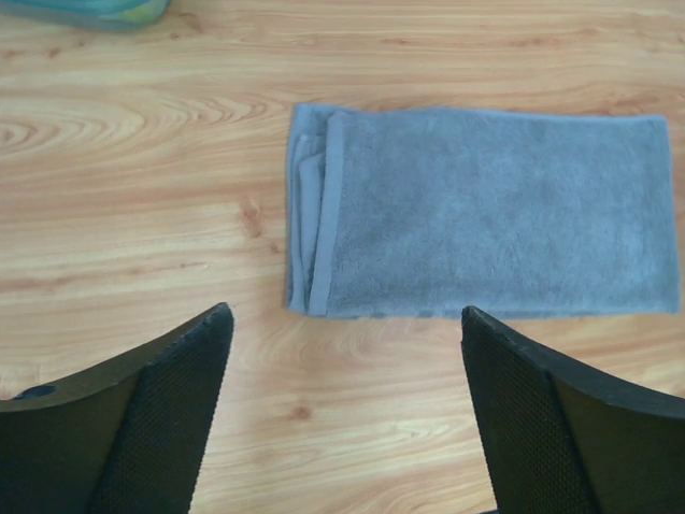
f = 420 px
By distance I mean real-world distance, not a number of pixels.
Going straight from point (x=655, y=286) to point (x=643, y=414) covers 423 millimeters.
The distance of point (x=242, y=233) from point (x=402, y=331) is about 164 millimeters.
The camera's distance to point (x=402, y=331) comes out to 374 millimeters.
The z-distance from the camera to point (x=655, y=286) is 393 millimeters.
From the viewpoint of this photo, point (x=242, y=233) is 359 millimeters away.
